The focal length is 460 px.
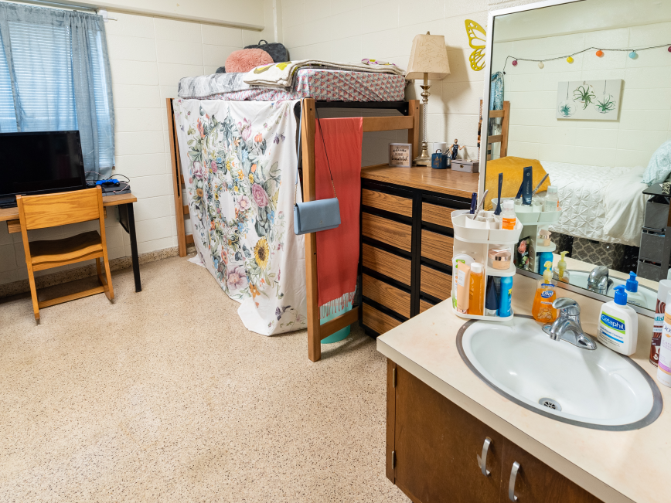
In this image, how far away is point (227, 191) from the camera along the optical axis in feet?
10.3

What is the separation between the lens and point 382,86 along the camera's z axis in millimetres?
2585

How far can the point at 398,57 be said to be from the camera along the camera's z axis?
2.87 meters

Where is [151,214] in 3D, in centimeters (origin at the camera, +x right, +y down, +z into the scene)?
(-154, -31, 406)

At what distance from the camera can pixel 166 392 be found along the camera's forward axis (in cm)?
231

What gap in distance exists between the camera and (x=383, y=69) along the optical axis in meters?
2.61

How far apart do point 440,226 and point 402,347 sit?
0.98 metres

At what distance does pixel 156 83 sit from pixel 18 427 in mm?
2740

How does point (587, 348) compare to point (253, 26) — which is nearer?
point (587, 348)

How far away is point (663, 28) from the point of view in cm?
104

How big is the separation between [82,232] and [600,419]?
3841mm

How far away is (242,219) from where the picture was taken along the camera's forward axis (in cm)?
298

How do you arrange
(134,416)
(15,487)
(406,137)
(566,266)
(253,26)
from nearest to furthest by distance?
(566,266), (15,487), (134,416), (406,137), (253,26)

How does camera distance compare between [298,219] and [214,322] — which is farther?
[214,322]

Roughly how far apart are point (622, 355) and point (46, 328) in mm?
3157

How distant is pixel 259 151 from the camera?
8.48 feet

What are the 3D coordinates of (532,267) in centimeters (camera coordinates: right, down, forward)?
(64, 5, 144)

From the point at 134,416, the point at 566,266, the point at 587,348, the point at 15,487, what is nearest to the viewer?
the point at 587,348

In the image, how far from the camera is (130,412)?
2.18m

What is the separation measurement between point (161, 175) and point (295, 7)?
1.79 metres

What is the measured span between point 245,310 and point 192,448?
1183 millimetres

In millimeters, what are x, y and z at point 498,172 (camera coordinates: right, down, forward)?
(554, -268, 1510)

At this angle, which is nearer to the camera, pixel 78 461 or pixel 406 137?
pixel 78 461
